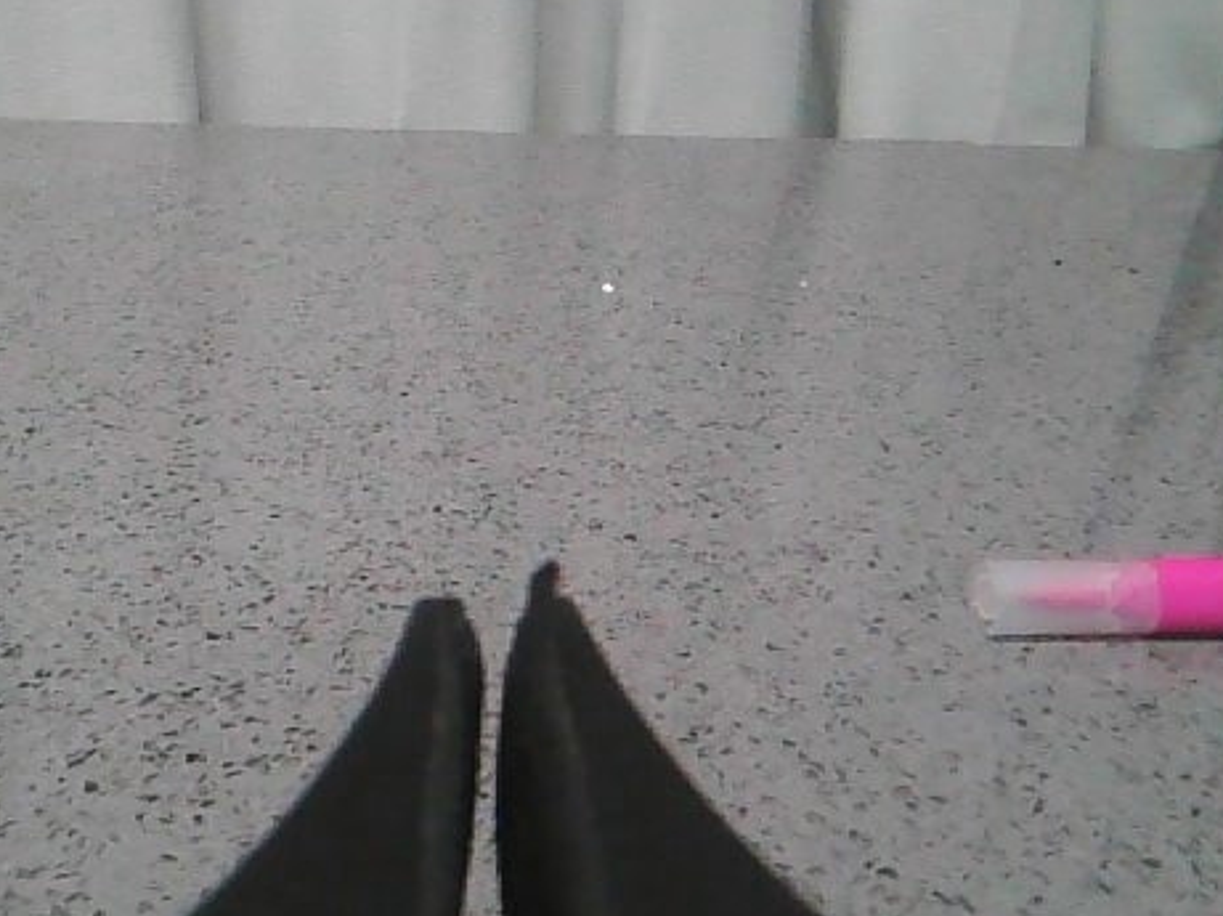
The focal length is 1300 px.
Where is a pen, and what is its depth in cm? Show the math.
Pixel: (1142, 596)
Endpoints: (1156, 560), (1157, 634)
Size in the image = √((1157 - 1156)² + (634 - 560)²) = 74 px
Physical size ≈ 1.5 cm
Distance = focal length × physical size / size in the image = 1300 × 1.5 / 74 = 26.4 cm
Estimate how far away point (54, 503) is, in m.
0.303
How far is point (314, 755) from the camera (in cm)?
23.1
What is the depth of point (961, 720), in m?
0.250
